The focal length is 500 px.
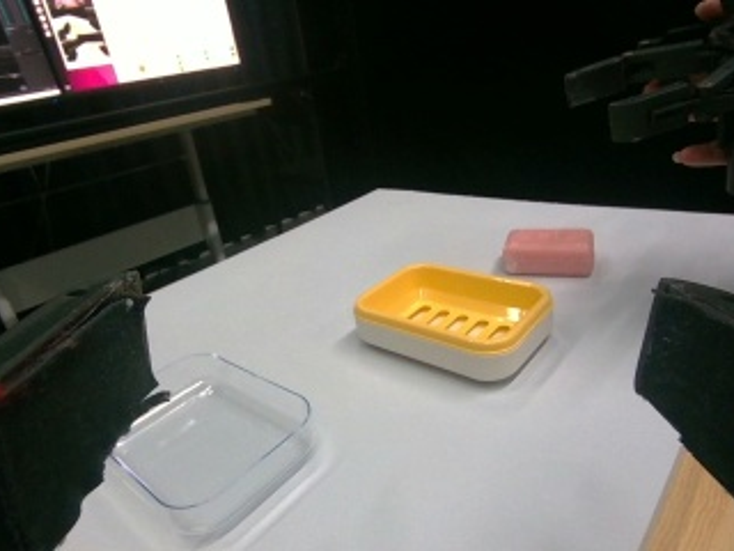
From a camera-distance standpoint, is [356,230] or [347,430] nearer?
[347,430]

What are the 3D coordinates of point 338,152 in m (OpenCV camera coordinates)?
(-0.112, -0.475, 1.926)

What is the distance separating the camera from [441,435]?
29.3 cm

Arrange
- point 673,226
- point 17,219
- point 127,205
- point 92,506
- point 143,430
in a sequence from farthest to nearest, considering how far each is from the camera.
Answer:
point 127,205 → point 17,219 → point 673,226 → point 143,430 → point 92,506

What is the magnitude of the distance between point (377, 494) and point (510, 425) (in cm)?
8.9

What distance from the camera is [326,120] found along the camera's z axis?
6.162 feet

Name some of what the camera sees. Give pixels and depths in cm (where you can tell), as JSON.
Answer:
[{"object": "soap bar", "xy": [551, 251], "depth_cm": 44.6}, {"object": "lit monitor", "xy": [136, 37], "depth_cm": 162.2}, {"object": "soap dish", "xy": [455, 317]}]

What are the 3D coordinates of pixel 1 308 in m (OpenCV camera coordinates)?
(-1.197, 0.109, 1.569)

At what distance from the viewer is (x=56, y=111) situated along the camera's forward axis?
1.556m

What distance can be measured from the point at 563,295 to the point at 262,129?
191.7cm

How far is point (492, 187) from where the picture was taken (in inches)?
47.69

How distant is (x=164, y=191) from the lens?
1953 mm

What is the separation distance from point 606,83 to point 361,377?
0.897 ft

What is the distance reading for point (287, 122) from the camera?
2.145 meters

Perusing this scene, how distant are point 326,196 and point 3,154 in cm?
120.0

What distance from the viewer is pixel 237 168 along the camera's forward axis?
2108 mm

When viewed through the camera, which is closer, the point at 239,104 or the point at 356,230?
the point at 356,230

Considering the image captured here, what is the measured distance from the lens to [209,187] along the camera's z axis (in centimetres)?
206.0
